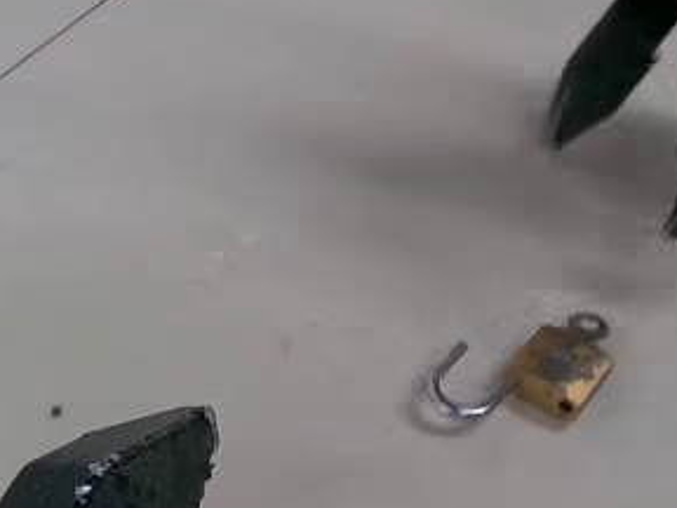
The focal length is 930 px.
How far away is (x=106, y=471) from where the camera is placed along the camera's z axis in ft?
0.252

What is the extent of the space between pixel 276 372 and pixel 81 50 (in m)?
0.154

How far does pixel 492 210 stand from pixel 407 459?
10.0cm

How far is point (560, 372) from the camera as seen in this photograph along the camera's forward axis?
24.3cm

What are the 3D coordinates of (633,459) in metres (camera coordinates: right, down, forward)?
(0.075, 0.052, 0.225)

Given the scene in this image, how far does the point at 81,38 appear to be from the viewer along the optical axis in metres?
0.341

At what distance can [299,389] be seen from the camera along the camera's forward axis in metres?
0.238

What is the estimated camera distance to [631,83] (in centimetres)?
30.4

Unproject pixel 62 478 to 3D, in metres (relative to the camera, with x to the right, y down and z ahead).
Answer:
(-0.022, 0.018, 0.075)

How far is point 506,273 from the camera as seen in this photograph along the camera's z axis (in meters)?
0.271

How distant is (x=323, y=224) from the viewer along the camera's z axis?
0.282 metres

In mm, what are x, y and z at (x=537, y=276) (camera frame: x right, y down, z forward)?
(59, 7, 273)

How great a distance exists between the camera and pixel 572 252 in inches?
11.07

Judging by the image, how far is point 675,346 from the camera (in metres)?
0.256

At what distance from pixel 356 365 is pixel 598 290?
3.10 inches
